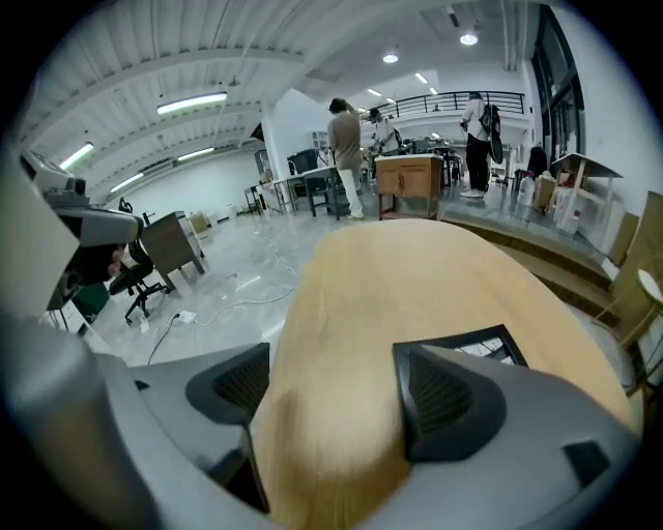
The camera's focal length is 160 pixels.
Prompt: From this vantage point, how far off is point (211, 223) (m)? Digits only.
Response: 4.42

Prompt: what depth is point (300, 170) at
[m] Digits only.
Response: 3.20

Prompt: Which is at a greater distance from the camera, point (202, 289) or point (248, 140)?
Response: point (248, 140)

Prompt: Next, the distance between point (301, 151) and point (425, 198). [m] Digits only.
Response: 3.02

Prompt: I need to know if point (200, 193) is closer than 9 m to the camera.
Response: yes

